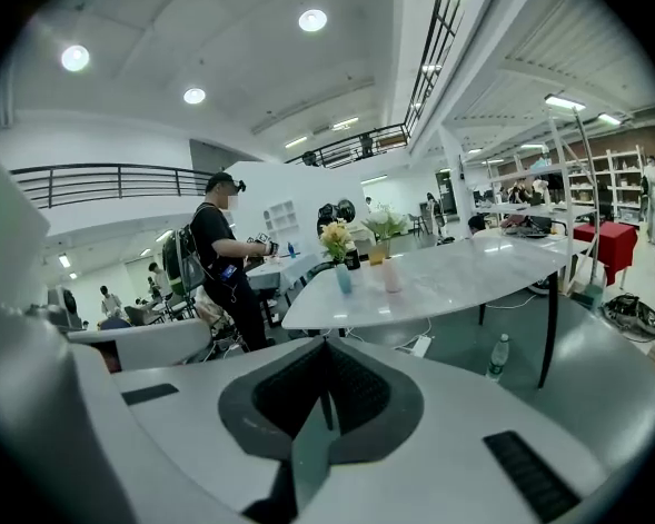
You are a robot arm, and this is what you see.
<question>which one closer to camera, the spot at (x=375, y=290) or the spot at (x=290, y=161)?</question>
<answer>The spot at (x=375, y=290).</answer>
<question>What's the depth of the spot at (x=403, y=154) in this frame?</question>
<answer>~4.35 m.</answer>
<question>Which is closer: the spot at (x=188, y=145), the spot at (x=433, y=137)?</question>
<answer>The spot at (x=433, y=137).</answer>
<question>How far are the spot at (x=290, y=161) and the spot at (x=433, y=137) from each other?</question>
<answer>~4.41 m.</answer>
